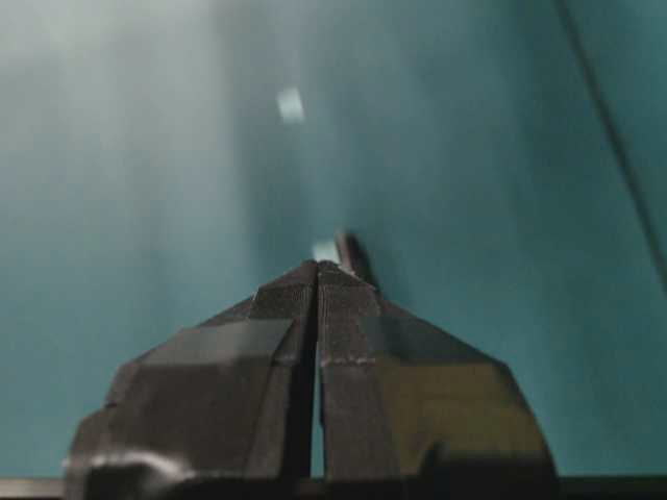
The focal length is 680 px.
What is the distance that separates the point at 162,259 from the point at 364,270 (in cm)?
10.4

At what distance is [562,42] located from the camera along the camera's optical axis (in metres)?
0.35

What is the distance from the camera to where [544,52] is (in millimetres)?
348

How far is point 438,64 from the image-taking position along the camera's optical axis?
35.3cm

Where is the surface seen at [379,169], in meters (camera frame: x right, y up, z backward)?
(0.026, 0.046, -0.343)

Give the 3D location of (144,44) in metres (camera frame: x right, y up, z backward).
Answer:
(-0.104, 0.122, -0.382)

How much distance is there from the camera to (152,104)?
1.216 feet

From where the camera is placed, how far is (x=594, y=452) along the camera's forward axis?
11.68 inches

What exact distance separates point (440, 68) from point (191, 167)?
140 millimetres

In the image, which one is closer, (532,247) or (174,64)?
(532,247)

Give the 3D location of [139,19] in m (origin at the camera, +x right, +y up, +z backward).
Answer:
(-0.109, 0.138, -0.387)

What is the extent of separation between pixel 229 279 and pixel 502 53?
182mm

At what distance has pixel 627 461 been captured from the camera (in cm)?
29.4

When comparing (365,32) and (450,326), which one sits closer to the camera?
(450,326)

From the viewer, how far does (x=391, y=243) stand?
0.33 m

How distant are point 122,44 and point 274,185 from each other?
0.419 ft

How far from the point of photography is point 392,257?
13.02 inches

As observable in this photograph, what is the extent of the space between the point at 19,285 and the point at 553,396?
0.27 m

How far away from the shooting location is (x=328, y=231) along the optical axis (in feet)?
1.11

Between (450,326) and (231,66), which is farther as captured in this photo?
(231,66)

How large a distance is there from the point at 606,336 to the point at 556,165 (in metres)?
0.09
